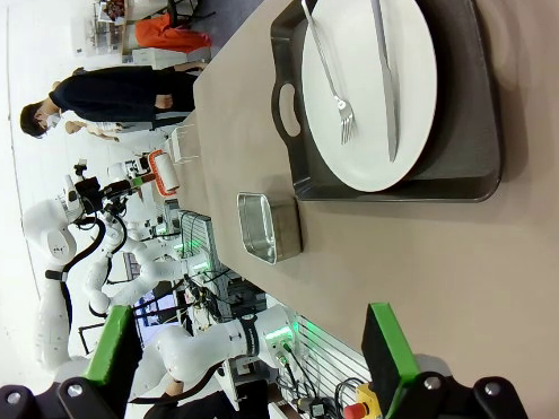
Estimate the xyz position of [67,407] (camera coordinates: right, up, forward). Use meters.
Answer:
(-0.051, -0.049, 0.082)

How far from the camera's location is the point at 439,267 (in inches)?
16.34

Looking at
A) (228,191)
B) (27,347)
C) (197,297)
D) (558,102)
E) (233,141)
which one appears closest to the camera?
(558,102)

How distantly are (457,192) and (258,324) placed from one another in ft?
3.06

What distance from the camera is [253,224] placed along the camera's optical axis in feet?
2.81

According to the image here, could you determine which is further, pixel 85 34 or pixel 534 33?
pixel 85 34

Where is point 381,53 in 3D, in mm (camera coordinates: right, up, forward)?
(108, 163, 400)

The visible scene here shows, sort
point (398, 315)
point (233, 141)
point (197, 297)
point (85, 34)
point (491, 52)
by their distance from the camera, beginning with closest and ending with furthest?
1. point (491, 52)
2. point (398, 315)
3. point (233, 141)
4. point (197, 297)
5. point (85, 34)

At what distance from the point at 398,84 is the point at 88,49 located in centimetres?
515.8

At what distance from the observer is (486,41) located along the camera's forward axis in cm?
30.6

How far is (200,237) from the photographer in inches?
99.62

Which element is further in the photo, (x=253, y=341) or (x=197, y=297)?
(x=197, y=297)

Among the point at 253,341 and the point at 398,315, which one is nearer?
the point at 398,315

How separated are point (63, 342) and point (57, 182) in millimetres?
4090

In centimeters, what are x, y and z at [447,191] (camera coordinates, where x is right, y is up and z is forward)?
(16.1, 1.7, 36.9)

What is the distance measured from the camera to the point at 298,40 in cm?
58.9

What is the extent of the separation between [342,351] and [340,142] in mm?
613

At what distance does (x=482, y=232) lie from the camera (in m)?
0.35

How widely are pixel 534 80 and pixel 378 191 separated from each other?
0.24 m

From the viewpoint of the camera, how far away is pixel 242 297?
2.43 meters

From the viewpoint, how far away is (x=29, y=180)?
4.20m

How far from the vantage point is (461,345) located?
15.57 inches

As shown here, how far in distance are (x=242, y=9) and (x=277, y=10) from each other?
266.9 centimetres
